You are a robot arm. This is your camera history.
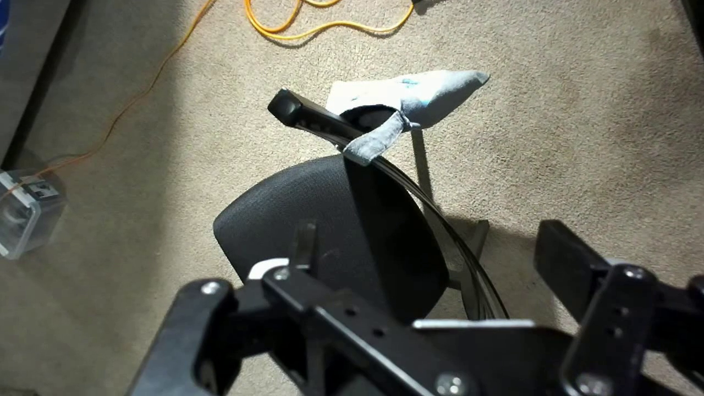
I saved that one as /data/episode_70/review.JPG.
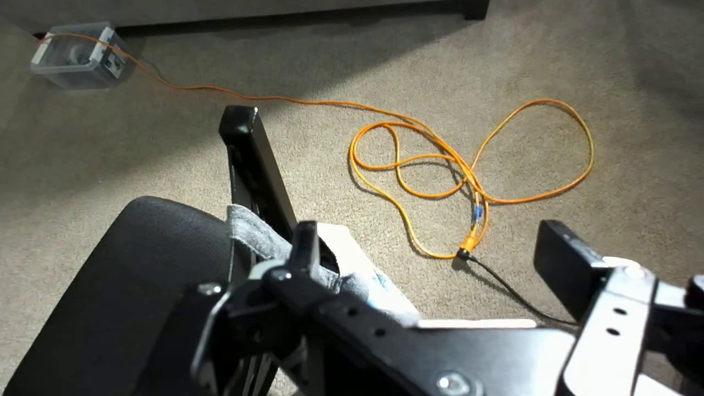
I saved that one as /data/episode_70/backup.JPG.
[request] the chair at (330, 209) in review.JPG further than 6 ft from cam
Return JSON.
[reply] {"value": false}
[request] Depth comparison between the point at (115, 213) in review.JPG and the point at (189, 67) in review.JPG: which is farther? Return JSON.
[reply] {"value": "point at (115, 213) in review.JPG"}
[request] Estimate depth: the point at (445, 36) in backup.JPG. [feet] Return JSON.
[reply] {"value_ft": 4.7}
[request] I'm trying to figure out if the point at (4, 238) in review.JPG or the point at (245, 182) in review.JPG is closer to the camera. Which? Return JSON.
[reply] {"value": "point at (245, 182) in review.JPG"}
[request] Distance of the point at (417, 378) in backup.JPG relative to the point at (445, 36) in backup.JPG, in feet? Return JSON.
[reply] {"value_ft": 5.0}
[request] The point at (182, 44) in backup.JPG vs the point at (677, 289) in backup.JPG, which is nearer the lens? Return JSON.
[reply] {"value": "point at (677, 289) in backup.JPG"}
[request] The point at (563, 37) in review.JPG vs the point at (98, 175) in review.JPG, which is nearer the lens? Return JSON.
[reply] {"value": "point at (563, 37) in review.JPG"}
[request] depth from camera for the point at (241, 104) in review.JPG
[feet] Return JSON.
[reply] {"value_ft": 4.1}
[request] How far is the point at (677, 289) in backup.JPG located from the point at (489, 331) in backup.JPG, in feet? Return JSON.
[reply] {"value_ft": 0.2}
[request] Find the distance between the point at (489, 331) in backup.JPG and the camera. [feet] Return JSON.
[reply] {"value_ft": 0.3}
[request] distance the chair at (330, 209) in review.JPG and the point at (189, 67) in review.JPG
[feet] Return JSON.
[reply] {"value_ft": 2.7}
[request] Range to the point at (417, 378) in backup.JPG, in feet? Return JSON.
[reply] {"value_ft": 0.2}
